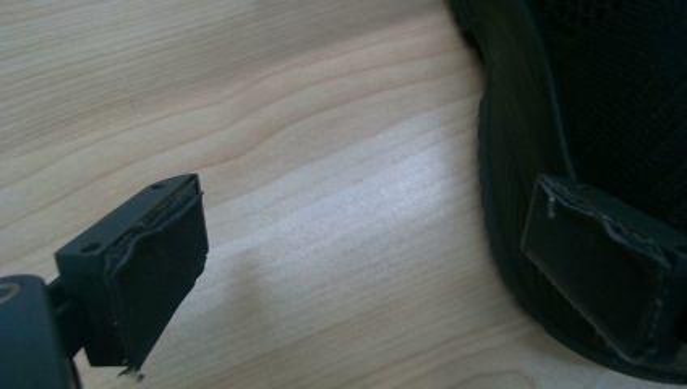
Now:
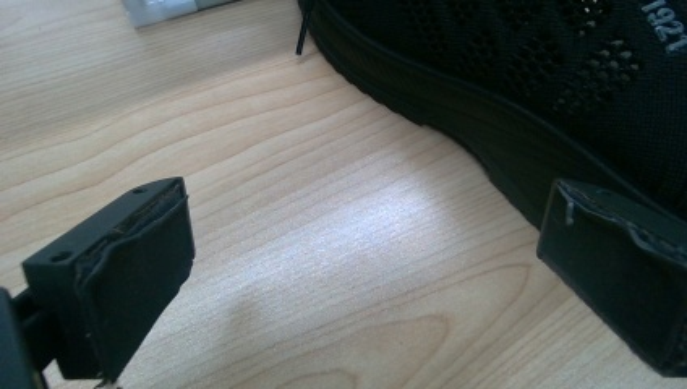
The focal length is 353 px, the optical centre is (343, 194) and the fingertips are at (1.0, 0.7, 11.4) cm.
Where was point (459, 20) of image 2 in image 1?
out of view
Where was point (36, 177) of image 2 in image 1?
[177, 145]
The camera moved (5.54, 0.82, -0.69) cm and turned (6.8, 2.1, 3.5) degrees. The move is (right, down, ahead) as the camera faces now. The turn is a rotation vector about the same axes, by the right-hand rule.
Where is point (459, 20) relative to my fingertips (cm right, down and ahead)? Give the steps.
Same point in image 1: out of view, so can't triangulate
Depth by eye ≈ 12.7 cm
Right of the camera = (x - centre x) × depth / focal length = (459 - 343) × 12.7 / 353 = 4.2 cm
Down from the camera = (y - centre y) × depth / focal length = (20 - 194) × 12.7 / 353 = -6.3 cm
From the fingertips = (right, down, depth) - fingertips = (4.2, -6.3, 12.7) - (1.0, 0.7, 11.4) = (3.2, -7.0, 1.3) cm
Would the fingertips close on that exact spot? no
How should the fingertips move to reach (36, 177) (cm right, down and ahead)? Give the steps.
Same point in image 1: (177, 145)
Lens distortion: small
With the camera's turn undone = (177, 145) rotated by (-6.8, -2.1, -3.5) degrees = (161, 197)
Parallax in x = 161 - 36 = 125 px
Pixels from centre = 161 - 343 = -182 px
Depth = (focal length × move right - pixels from centre × move ahead) / parallax = (353 × 5.54 - (-182) × (-0.69)) / 125 = (1955.62 - 125.58) / 125 = 1830.04 / 125 = 14.6 cm
Right of the camera ≈ -12.9 cm
Down from the camera ≈ -0.7 cm
From the fingertips = (right, down, depth) - fingertips = (-12.9, -0.7, 14.6) - (1.0, 0.7, 11.4) = (-13.9, -1.4, 3.2) cm
Would the fingertips close on that exact spot? no
